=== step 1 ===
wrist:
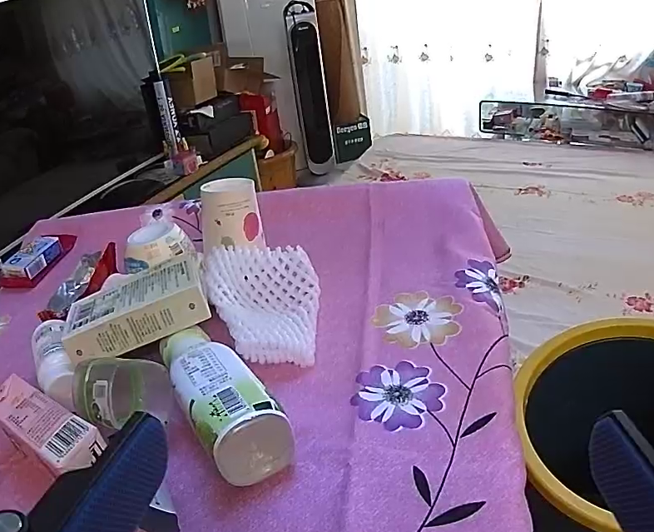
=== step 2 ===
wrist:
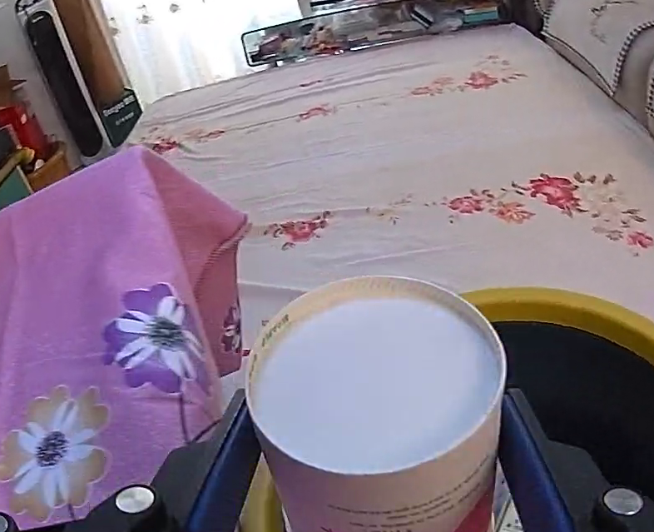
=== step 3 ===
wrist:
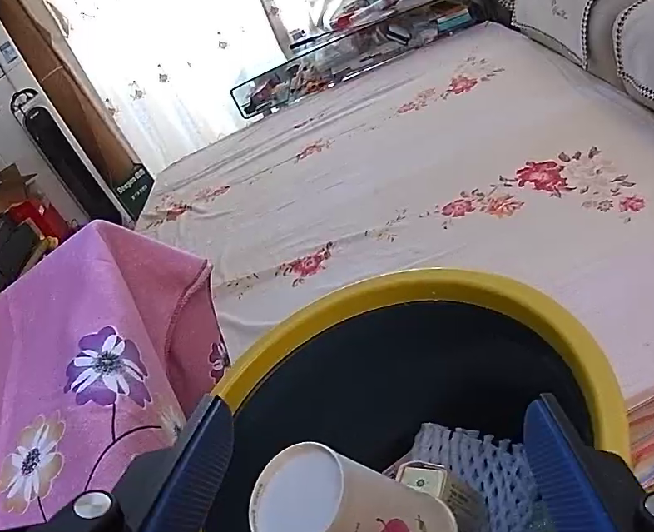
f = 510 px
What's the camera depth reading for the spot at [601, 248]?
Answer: 2.8 ft.
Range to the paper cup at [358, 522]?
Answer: 0.6 ft.
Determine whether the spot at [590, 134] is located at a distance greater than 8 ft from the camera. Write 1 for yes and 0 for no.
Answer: 0
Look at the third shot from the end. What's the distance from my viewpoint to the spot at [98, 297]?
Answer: 1.3 ft.
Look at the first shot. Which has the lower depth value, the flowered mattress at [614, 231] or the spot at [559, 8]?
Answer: The flowered mattress at [614, 231].
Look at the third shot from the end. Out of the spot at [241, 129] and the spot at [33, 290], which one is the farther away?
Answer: The spot at [241, 129].
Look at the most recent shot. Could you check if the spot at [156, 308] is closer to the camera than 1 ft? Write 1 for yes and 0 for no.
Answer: 0
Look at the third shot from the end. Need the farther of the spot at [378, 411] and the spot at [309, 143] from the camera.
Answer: The spot at [309, 143].
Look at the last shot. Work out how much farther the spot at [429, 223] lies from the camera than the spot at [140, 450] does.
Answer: 3.0 ft.
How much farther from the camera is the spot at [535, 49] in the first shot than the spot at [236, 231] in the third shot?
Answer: 3.1 ft.
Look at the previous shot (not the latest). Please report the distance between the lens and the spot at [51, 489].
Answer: 0.6 ft.
